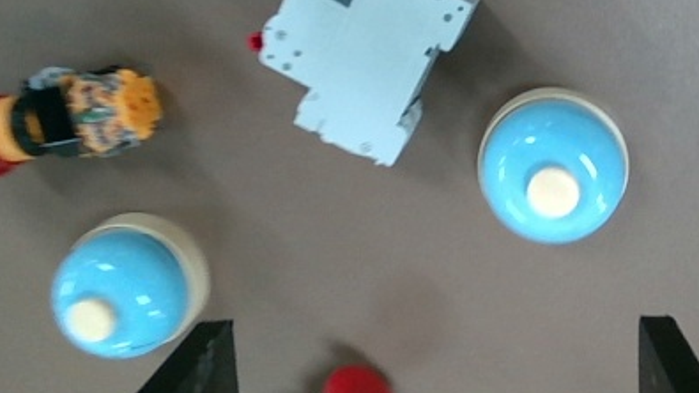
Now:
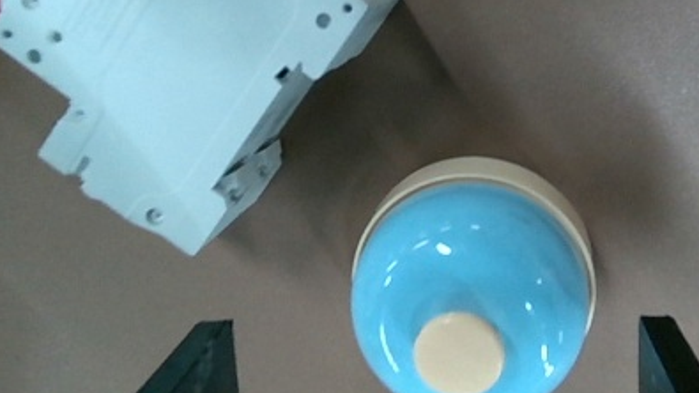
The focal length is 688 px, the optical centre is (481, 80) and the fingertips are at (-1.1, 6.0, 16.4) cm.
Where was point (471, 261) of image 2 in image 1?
[550, 143]
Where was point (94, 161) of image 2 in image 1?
[328, 121]
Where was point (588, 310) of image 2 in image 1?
[624, 168]
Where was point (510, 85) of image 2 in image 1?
[555, 40]
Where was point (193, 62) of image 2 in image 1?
[377, 54]
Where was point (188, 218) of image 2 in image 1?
[385, 144]
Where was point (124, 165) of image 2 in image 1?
[345, 120]
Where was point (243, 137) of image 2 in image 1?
[410, 92]
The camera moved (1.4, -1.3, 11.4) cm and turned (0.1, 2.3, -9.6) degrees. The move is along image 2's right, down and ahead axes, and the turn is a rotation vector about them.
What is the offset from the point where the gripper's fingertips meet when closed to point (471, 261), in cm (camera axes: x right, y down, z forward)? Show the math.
In image 1: (550, 143)
Lens distortion: small
Without the rotation = (550, 143) rotated by (-0.1, -2.3, 9.6) degrees = (511, 152)
Parallax in y = 152 − 261 = -109 px
Pixels from centre = 152 − 80 = 72 px
Depth = (focal length × move down − pixels from centre × move ahead) / parallax = (688 × (-1.3) − 72 × 11.4) / (-109) = (-894.4 − 820.8) / (-109) = -1715.2 / (-109) = 15.7 cm
Right of the camera = (x − centre x) × depth / focal length = (471 − 481) × 15.7 / 688 = -0.2 cm
Down from the camera = (y − centre y) × depth / focal length = (261 − 80) × 15.7 / 688 = 4.1 cm
Offset = (right, down, depth) − fingertips = (-0.2, 4.1, 15.7) − (-1.1, 6.0, 16.4) = (0.9, -1.9, -0.7) cm
Would closing now pinch that exact spot? no
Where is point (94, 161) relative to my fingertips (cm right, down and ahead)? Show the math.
In image 1: (328, 121)
Lens distortion: small
Without the rotation = (328, 121) rotated by (-0.1, -2.3, 9.6) degrees = (294, 94)
Parallax in x = 294 − 94 = 200 px
Pixels from centre = 294 − 481 = -187 px
Depth = (focal length × move right − pixels from centre × move ahead) / parallax = (688 × 1.4 − (-187) × 11.4) / 200 = (963.2 − (-2131.8)) / 200 = 3095 / 200 = 15.5 cm
Right of the camera = (x − centre x) × depth / focal length = (94 − 481) × 15.5 / 688 = -8.7 cm
Down from the camera = (y − centre y) × depth / focal length = (161 − 80) × 15.5 / 688 = 1.8 cm
Offset = (right, down, depth) − fingertips = (-8.7, 1.8, 15.5) − (-1.1, 6.0, 16.4) = (-7.6, -4.2, -0.9) cm
Would closing now pinch that exact spot? no
